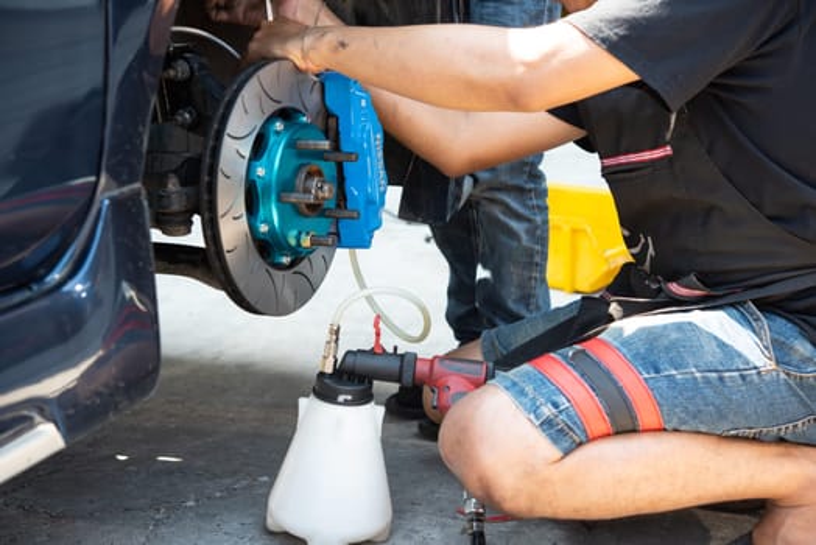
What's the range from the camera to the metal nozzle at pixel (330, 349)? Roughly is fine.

2.2 meters

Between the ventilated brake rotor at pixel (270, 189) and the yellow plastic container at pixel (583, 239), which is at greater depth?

the yellow plastic container

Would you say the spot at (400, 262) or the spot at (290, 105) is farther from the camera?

the spot at (400, 262)

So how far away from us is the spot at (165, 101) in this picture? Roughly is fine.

2.2 meters

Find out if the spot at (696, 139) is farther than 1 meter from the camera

yep

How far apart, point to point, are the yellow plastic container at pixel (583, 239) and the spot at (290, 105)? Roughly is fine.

1.5 meters

